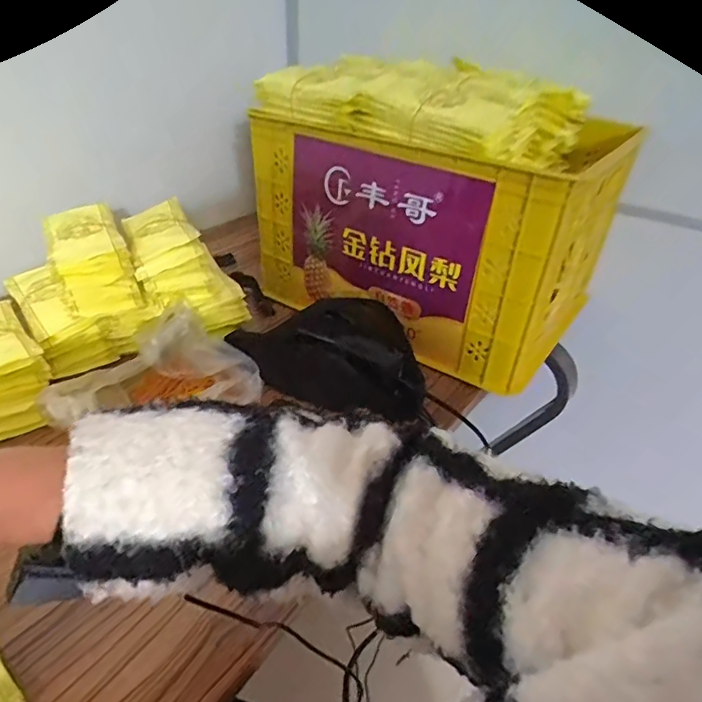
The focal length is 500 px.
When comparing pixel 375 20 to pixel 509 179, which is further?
pixel 375 20

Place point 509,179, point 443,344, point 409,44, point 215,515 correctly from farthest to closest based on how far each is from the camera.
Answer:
point 409,44
point 443,344
point 509,179
point 215,515

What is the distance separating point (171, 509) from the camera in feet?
0.86

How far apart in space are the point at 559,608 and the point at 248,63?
1.14 meters

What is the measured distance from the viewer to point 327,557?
0.914ft

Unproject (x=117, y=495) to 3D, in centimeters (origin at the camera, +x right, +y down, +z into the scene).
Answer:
(-12.0, 7.4, 25.9)

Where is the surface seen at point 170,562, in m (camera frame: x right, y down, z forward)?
(-0.095, 0.111, 0.265)

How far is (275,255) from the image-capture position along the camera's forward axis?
0.80 meters

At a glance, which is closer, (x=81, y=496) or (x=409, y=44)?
(x=81, y=496)

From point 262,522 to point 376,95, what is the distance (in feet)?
1.64

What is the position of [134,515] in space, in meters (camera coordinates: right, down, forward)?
(-0.111, 0.085, 0.259)

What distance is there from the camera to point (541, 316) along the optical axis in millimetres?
613

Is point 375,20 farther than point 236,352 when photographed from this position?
Yes

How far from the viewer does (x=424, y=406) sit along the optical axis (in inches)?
23.26

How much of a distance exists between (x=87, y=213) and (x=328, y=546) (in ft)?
1.92

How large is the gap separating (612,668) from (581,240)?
605 millimetres

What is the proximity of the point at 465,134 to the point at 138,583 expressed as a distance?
19.86 inches

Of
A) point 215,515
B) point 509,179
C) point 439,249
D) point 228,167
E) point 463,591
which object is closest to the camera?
point 463,591

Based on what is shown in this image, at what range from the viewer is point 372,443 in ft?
0.97

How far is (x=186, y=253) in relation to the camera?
63.6 centimetres

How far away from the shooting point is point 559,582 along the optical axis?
210 mm

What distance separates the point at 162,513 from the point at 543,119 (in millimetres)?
648

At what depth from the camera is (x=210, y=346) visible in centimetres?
62.3
